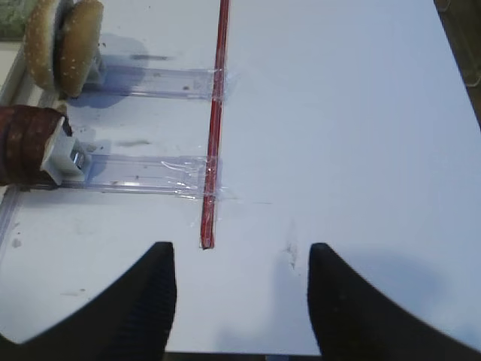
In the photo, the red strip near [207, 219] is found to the left of the gripper.
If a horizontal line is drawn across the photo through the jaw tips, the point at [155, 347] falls below it.
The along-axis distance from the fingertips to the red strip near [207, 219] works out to 17.6 cm.
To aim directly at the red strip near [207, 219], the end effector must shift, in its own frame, down.
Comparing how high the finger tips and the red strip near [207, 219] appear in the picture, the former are lower.
